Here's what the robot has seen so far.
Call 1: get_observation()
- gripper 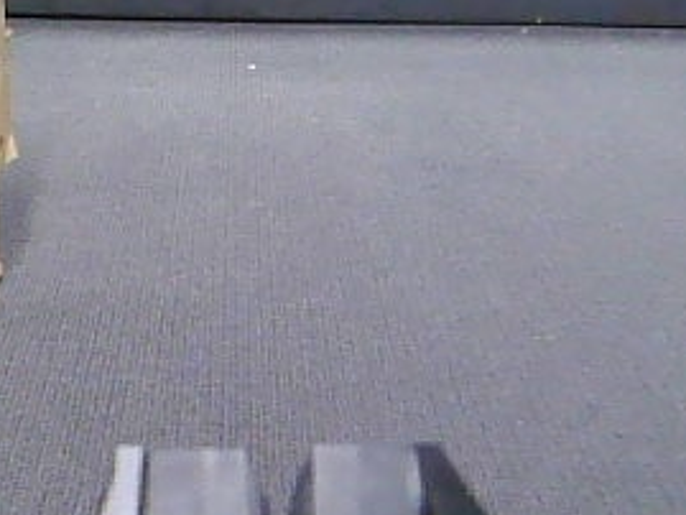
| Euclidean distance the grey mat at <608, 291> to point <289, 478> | 183 millimetres. |
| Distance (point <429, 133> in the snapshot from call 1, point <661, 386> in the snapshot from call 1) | 257 millimetres. |
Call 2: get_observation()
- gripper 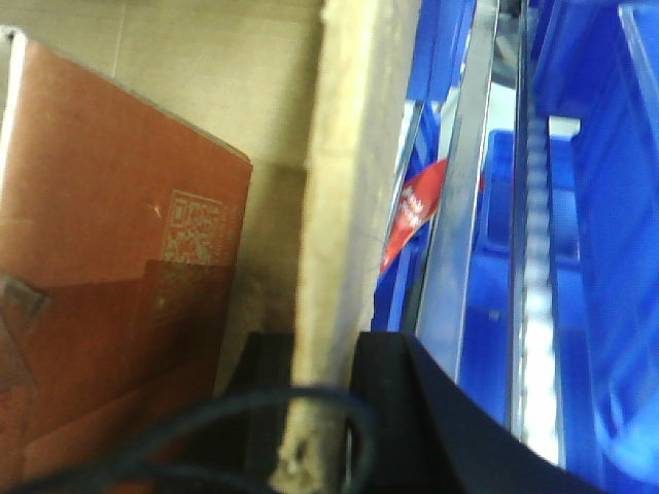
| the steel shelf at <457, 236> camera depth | 468 millimetres. |
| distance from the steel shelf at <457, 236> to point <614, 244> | 125 millimetres. |
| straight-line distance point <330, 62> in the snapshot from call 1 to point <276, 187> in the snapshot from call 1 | 207 millimetres. |
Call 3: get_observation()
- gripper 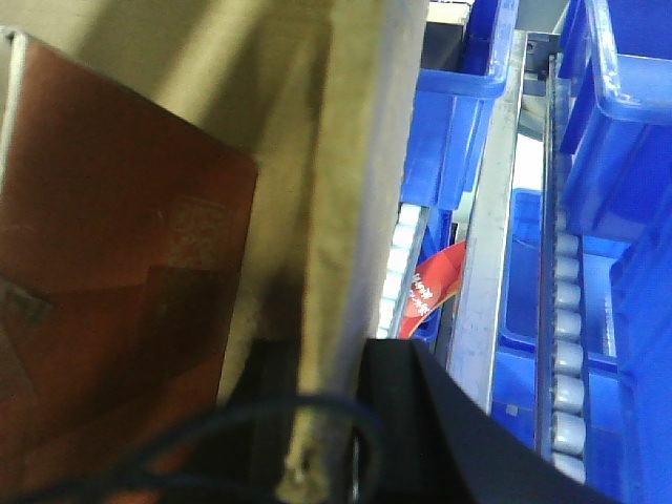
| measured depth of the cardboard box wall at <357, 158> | 73 millimetres. |
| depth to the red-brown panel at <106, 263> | 154 millimetres. |
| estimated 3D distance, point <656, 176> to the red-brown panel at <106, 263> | 482 millimetres. |
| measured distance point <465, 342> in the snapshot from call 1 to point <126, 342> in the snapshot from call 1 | 125 millimetres. |
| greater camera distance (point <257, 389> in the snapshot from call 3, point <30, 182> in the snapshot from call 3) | Point <30, 182> in the snapshot from call 3. |
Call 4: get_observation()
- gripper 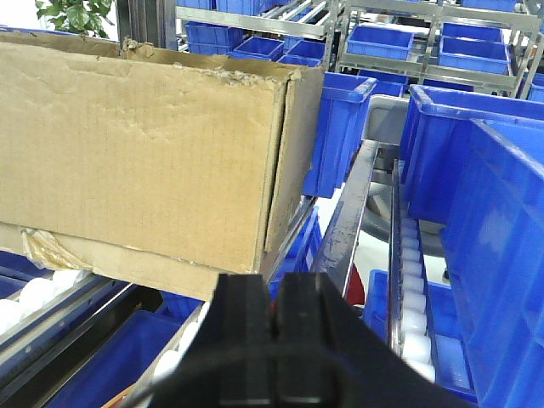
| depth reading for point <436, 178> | 606 millimetres. |
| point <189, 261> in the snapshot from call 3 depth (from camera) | 199 millimetres. |
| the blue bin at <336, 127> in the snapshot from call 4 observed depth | 615 millimetres. |
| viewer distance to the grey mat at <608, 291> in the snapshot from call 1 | 516 millimetres. |
